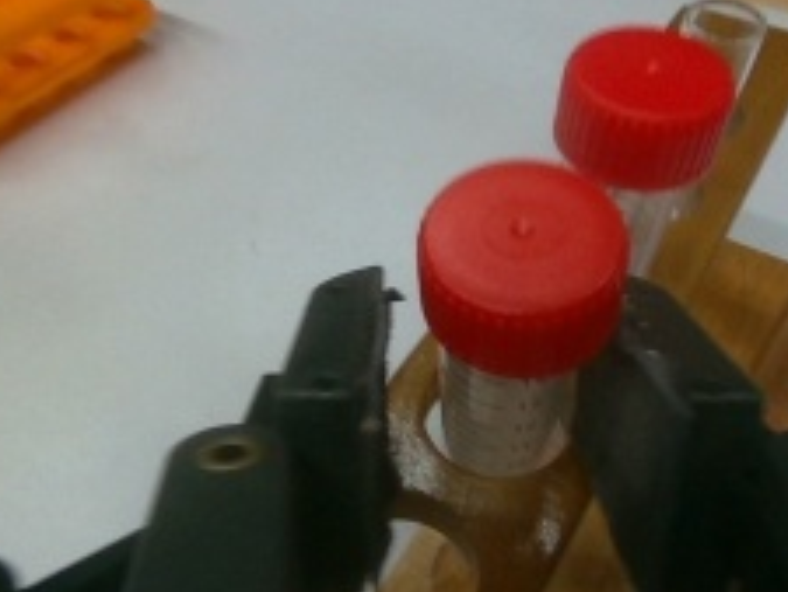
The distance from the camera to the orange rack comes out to 28.2 cm.
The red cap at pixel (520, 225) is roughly 1.6 cm across.
